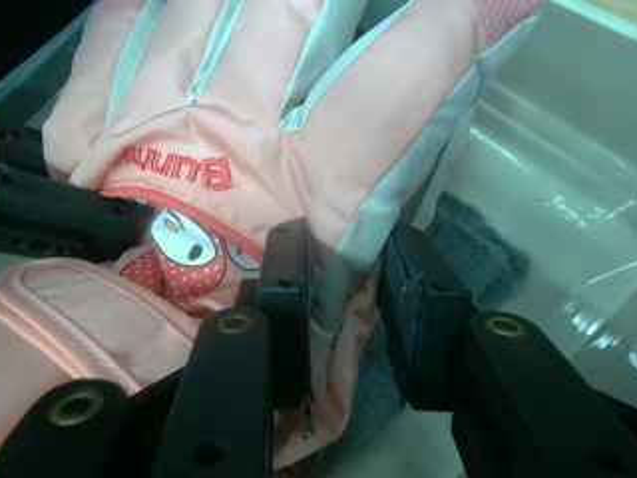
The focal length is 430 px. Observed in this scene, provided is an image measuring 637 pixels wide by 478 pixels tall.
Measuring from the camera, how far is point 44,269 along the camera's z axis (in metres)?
0.089

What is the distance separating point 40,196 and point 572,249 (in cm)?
17.8

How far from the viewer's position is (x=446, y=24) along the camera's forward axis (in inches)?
3.16

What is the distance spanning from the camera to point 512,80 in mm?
186

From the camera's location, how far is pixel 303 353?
78mm

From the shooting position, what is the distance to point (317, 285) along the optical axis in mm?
93

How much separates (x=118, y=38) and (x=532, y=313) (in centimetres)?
16.1

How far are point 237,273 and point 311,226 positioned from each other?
0.022 metres

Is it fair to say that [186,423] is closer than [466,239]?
Yes

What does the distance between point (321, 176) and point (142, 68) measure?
5.1cm

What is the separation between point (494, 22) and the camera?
0.081m

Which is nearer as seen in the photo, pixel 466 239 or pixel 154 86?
pixel 154 86

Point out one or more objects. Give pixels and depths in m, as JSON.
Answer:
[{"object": "glove", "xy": [279, 102], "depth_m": 0.093}]

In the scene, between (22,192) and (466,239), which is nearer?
(22,192)

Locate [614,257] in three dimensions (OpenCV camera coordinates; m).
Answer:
(0.109, 0.007, 0.164)

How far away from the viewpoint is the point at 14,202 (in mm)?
103

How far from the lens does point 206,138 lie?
0.315ft

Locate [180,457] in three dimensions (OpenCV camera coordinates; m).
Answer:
(-0.015, 0.023, 0.045)
